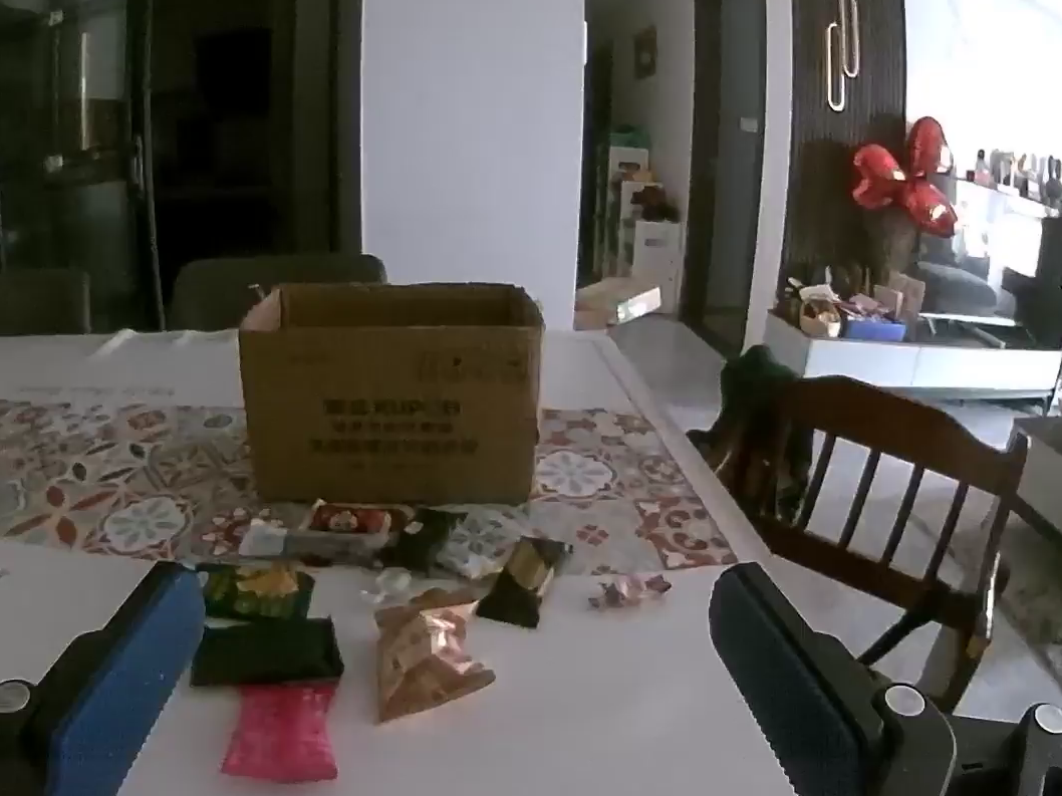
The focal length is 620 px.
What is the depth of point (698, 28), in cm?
303.2
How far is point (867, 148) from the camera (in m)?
2.135
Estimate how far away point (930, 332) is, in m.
2.241
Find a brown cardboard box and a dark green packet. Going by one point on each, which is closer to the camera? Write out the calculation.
Brown cardboard box: at (377, 390), depth ≈ 45.8 cm
Dark green packet: at (534, 562), depth ≈ 41.2 cm
Depths: 41.2 < 45.8
Answer: dark green packet
